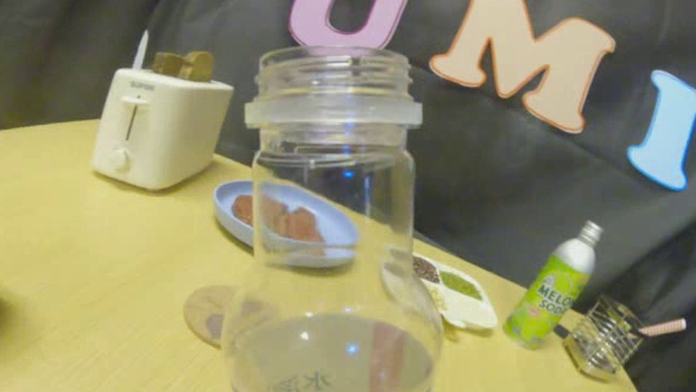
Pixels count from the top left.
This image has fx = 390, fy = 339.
Question: For this photo, is the spot at (236, 122) or the spot at (340, 365) closer to the camera?
Answer: The spot at (340, 365).

Question: Which one is farther, camera-wise: the spot at (473, 105) or the spot at (316, 225)?
Answer: The spot at (473, 105).

Question: Give me the depth of the spot at (530, 196). (in inches)
Answer: 30.6 inches.

Question: So how far away from us is the spot at (479, 244) in this picture in inches?
Answer: 32.8 inches.

Question: Kindly provide the distance between the spot at (340, 365) and the spot at (479, 244). (in inches)
Answer: 32.0 inches.

Question: Determine the distance from the spot at (530, 196) to the spot at (316, 225). (in inches)
Answer: 31.4 inches.

